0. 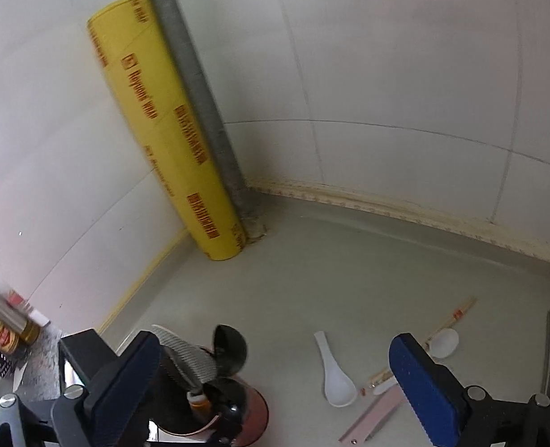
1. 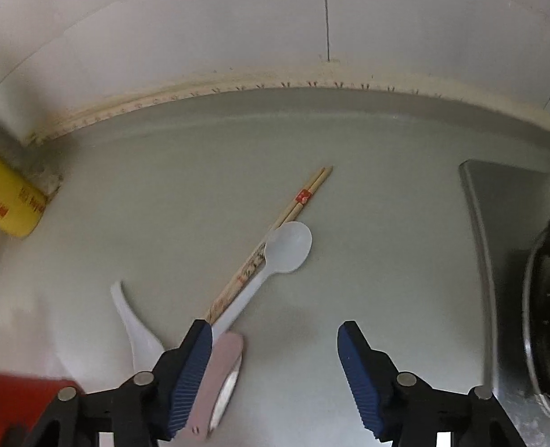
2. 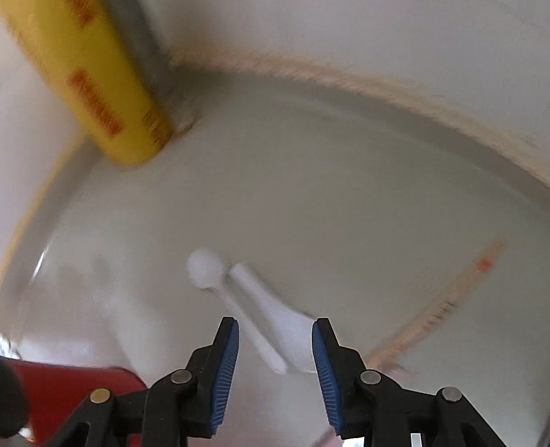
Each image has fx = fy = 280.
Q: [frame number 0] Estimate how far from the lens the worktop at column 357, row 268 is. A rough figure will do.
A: Estimated at 42 centimeters.
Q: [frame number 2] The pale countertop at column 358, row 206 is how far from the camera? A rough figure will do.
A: 24 centimeters.
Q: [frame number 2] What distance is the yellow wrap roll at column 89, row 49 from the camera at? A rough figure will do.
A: The camera is 17 centimeters from the yellow wrap roll at column 89, row 49.
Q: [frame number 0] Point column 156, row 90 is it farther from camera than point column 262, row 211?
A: no
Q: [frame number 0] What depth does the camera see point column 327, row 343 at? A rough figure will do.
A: About 33 centimeters from the camera.
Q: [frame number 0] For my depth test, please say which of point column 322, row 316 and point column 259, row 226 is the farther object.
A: Point column 259, row 226, by depth.
